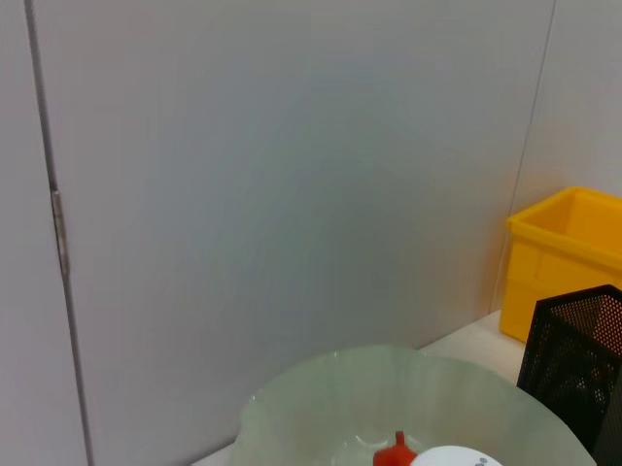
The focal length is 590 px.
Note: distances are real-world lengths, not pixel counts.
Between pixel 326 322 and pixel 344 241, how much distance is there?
0.066 m

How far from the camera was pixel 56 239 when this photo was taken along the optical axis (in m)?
0.288

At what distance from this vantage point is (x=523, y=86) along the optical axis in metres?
0.491

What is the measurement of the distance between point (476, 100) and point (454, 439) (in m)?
0.252

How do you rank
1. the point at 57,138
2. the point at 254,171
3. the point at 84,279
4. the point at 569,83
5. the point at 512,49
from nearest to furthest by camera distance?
the point at 57,138
the point at 84,279
the point at 254,171
the point at 512,49
the point at 569,83

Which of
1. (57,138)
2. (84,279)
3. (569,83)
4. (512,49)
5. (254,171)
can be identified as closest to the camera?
(57,138)

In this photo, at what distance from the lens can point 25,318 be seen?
29.2cm

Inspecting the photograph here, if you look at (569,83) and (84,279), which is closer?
(84,279)

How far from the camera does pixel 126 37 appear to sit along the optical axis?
0.896ft

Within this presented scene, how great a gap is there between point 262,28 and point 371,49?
83 mm

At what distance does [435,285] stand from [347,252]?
129 mm

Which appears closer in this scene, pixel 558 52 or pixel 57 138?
pixel 57 138

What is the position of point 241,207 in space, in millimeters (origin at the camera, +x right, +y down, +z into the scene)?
(-37, -17, 351)

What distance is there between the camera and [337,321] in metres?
0.448

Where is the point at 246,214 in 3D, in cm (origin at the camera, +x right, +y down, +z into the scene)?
(-3.5, -1.3, 35.5)

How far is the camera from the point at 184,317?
354 mm

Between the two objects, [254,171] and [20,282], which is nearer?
[20,282]

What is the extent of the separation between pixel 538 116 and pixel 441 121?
0.136 metres

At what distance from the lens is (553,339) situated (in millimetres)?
401

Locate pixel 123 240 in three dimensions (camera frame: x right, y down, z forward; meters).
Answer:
(-0.094, 0.003, 0.310)

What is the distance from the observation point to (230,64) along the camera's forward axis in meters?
0.312

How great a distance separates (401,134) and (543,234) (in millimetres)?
169

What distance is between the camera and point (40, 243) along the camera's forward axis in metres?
0.283
